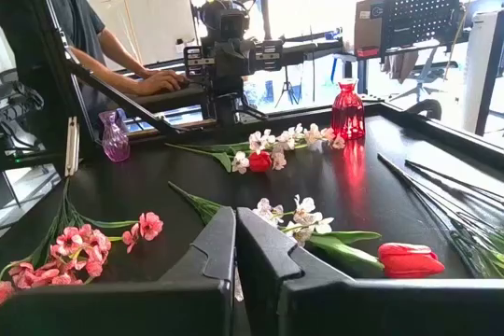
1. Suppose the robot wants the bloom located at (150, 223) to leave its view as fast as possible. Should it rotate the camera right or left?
right
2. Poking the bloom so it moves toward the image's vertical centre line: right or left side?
left
